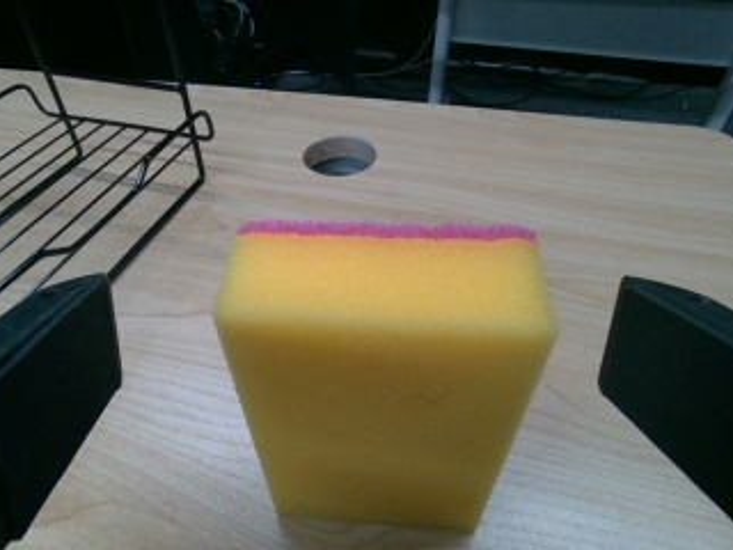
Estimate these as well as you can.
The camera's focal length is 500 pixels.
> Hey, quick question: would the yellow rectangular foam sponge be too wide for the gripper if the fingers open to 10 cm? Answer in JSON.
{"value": false}
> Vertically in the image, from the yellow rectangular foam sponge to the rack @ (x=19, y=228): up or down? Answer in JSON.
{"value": "up"}
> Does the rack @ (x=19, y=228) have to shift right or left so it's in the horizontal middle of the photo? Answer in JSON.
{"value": "right"}
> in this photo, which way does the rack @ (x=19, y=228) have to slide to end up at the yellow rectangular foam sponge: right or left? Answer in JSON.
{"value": "right"}
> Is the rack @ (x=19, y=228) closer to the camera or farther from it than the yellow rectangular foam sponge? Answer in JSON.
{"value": "farther"}
